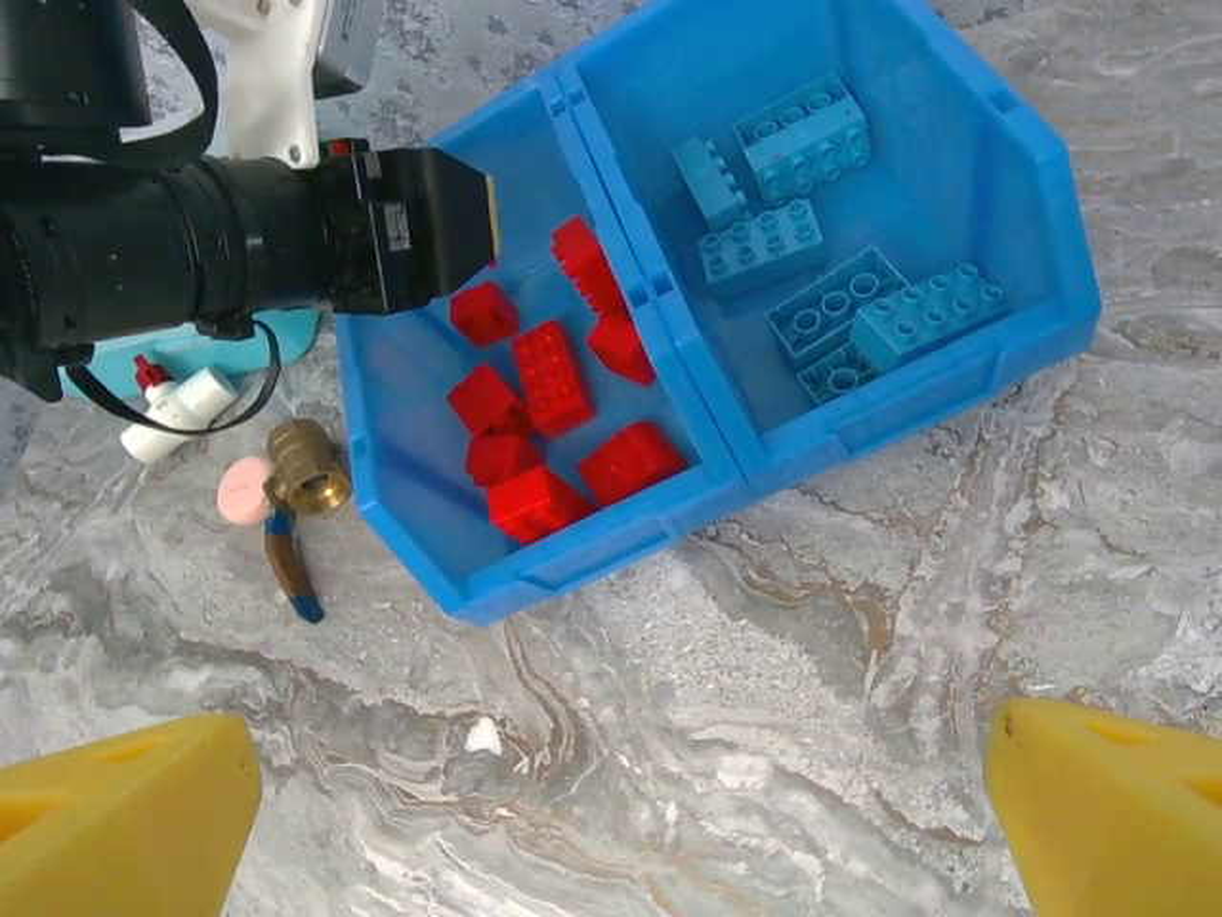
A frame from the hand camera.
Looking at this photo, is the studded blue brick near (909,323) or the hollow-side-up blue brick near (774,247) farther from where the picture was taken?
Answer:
hollow-side-up blue brick
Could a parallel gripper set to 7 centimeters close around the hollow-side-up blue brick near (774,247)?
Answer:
yes
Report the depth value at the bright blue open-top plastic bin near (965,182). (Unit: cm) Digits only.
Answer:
32.2
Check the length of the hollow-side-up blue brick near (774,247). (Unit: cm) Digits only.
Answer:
6.2
